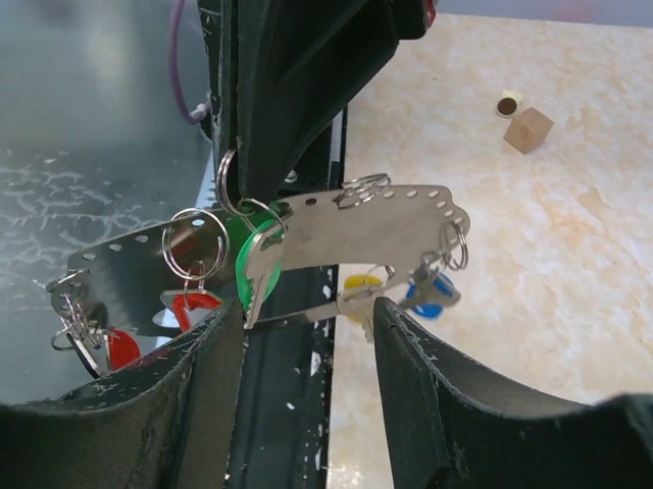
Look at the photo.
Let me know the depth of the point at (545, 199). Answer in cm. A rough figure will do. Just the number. 43
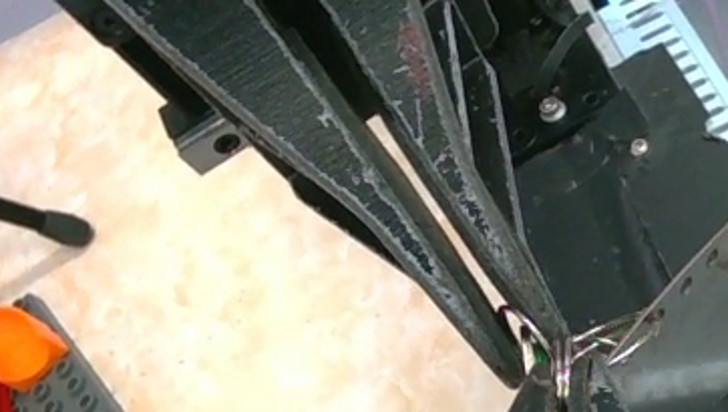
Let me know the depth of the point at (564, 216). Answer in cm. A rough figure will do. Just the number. 41
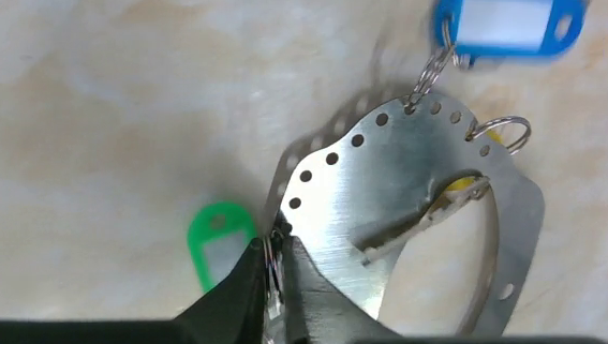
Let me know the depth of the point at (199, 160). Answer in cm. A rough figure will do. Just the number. 14
